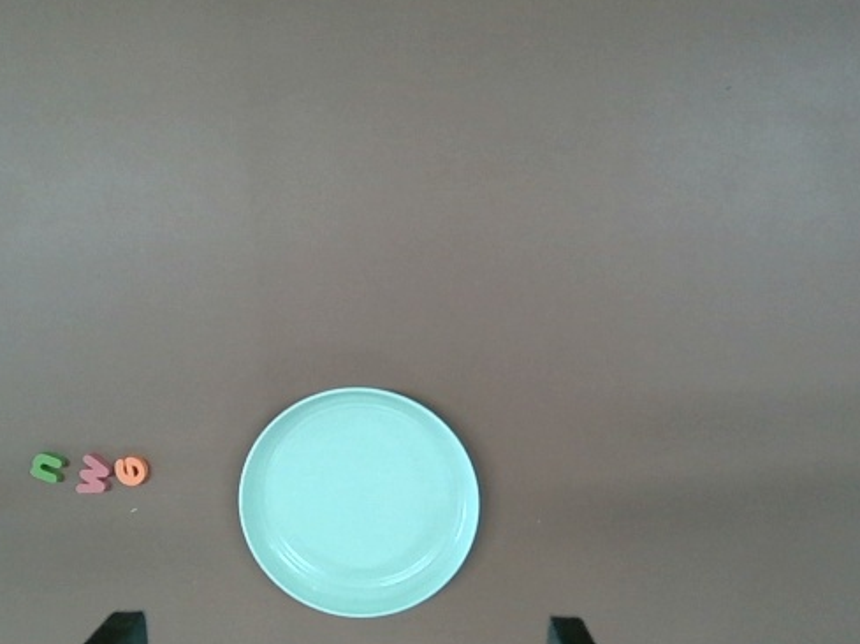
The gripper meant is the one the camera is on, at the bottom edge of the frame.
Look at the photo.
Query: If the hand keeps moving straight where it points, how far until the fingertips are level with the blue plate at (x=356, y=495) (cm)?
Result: Looking down the gripper's axis, the fingertips are behind the blue plate at (x=356, y=495) by 41.1cm.
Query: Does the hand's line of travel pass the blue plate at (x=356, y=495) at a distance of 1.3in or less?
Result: no
